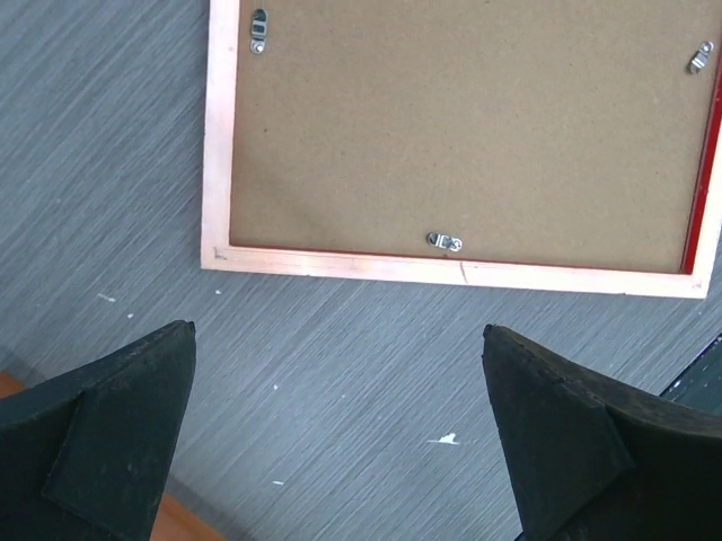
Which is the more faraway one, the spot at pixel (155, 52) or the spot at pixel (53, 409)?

The spot at pixel (155, 52), by depth.

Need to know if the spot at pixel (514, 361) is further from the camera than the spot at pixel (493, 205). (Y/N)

N

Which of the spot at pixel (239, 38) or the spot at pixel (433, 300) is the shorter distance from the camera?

The spot at pixel (239, 38).

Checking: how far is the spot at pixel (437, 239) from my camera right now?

The spot at pixel (437, 239) sits about 0.313 metres away.

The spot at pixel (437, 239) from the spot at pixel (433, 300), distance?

~0.042 metres

